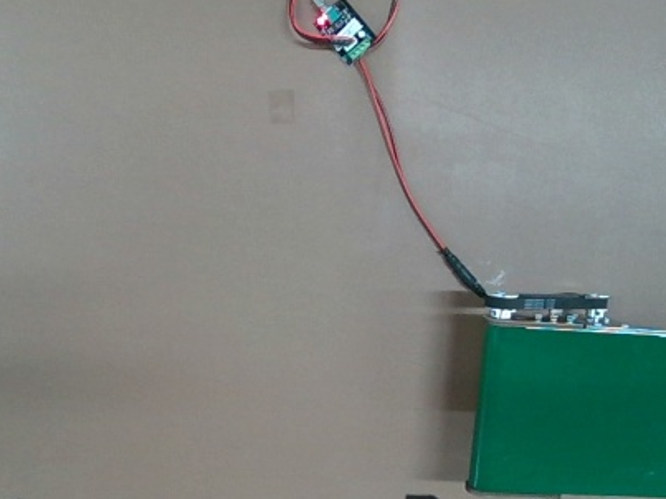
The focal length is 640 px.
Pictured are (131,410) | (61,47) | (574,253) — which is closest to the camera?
(61,47)

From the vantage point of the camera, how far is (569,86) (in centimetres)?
61.9

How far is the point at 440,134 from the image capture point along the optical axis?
60.6 cm

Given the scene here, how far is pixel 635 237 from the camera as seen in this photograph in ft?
2.111

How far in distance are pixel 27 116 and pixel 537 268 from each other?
0.493 metres

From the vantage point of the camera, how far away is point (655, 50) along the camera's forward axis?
627 mm

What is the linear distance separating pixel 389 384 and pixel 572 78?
33.1cm

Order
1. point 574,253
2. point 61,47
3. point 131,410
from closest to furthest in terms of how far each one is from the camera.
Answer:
1. point 61,47
2. point 131,410
3. point 574,253

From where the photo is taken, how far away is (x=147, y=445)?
0.594 meters

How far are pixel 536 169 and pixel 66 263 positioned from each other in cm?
44.4

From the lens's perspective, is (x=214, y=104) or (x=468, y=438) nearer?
(x=214, y=104)

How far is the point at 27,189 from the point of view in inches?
21.80

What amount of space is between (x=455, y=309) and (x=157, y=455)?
31.8 centimetres

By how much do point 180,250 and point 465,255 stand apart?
26.6cm

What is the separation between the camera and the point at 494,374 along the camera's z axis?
0.566 m

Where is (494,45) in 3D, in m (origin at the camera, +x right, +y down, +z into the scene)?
(0.145, -0.185, 0.605)

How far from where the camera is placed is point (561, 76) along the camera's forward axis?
0.617m

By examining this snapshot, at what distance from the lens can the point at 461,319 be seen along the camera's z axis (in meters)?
0.627

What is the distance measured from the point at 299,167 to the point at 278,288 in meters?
0.113

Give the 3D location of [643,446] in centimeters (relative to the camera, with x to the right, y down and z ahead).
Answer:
(27.1, 17.4, 58.8)

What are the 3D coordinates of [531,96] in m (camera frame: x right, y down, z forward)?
(0.180, -0.140, 0.615)

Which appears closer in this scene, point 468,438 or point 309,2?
point 309,2

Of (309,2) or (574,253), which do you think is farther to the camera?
(574,253)
